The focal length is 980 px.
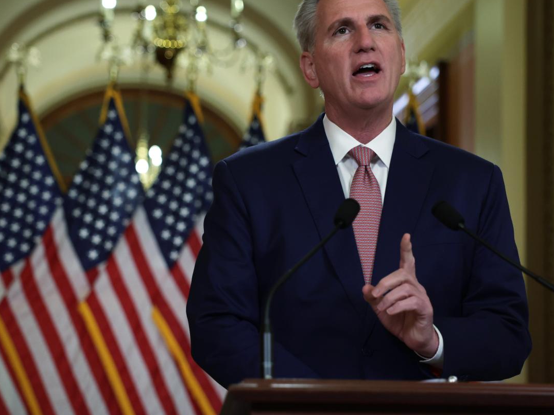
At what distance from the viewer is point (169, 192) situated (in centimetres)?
684

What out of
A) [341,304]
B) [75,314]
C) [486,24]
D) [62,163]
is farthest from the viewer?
[62,163]

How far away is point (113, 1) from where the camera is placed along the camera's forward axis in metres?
7.65

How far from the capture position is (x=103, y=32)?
25.7 ft

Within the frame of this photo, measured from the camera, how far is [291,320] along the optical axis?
2009 millimetres

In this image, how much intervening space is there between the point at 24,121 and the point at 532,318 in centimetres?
413

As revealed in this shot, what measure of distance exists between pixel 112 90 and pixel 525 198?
3539 mm

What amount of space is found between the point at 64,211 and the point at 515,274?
5.10m

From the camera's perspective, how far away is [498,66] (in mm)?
5004

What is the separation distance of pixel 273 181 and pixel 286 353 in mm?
428

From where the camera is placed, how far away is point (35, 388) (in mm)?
6026

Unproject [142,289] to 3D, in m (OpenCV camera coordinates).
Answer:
(-0.86, 0.53, 6.26)

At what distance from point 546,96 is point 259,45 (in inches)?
273

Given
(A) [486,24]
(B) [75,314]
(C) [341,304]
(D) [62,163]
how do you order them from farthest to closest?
1. (D) [62,163]
2. (B) [75,314]
3. (A) [486,24]
4. (C) [341,304]

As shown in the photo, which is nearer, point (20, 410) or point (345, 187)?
point (345, 187)

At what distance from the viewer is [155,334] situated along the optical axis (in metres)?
6.12

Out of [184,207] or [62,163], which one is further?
[62,163]

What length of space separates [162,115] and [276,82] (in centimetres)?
346

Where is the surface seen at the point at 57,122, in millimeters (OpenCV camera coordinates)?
(-3198, -1248, 14327)

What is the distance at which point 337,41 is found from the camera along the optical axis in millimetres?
2226

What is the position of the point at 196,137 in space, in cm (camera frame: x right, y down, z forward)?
(-59, -52, 722)

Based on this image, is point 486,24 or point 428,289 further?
point 486,24

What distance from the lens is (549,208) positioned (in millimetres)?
4575
